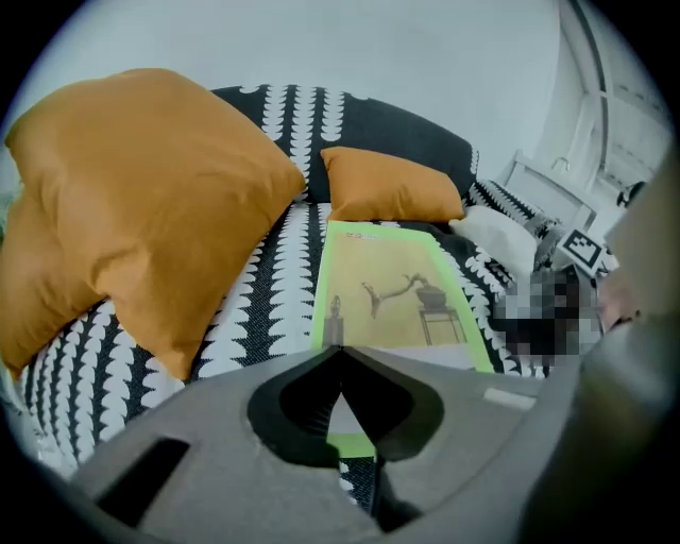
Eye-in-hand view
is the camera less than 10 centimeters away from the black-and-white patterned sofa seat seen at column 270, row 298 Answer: No
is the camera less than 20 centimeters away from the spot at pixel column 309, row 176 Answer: No
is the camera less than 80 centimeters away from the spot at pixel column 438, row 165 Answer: Yes
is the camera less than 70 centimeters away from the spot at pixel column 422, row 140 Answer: Yes
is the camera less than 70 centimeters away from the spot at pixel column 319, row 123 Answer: Yes
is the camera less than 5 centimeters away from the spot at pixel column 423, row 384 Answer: No
